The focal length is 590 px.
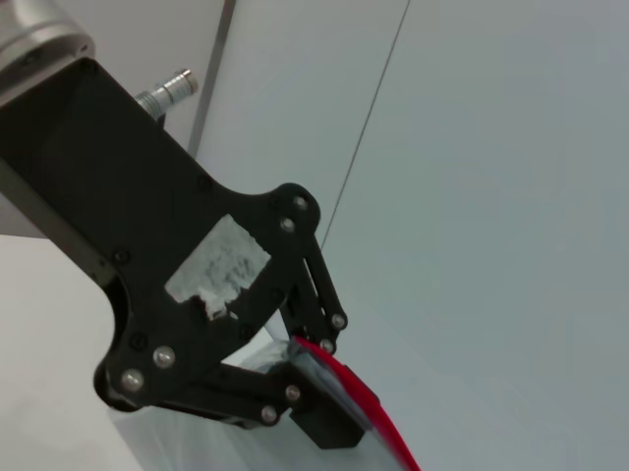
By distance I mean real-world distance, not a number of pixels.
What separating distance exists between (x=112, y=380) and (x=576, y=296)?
0.302m

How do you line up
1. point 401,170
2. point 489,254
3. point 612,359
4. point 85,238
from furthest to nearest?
point 401,170
point 489,254
point 612,359
point 85,238

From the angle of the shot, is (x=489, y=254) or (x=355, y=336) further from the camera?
(x=355, y=336)

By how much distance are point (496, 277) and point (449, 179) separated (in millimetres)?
87

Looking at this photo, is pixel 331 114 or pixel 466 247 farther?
pixel 331 114

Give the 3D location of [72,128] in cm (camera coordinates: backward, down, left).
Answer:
(-14.7, -2.7, 6.1)

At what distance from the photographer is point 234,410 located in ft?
0.482

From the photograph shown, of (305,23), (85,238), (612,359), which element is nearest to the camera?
(85,238)

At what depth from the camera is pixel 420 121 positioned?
0.486m

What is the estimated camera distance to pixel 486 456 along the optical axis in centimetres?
41.2

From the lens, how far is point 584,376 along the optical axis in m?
0.355

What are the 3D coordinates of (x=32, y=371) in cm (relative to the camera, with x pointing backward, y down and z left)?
(-54.4, 12.2, 26.1)

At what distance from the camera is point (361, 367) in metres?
0.539

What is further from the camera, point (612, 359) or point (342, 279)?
point (342, 279)

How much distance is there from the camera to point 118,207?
14.6 centimetres

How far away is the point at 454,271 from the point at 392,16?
0.771ft

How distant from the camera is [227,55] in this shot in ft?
2.817

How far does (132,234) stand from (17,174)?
0.095 feet

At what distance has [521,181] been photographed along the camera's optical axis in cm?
39.9

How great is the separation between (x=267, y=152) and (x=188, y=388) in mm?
598

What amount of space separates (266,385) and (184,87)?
0.085m

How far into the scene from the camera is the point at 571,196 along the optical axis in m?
0.367

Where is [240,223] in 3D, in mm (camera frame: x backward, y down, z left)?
(-155, -4, 21)
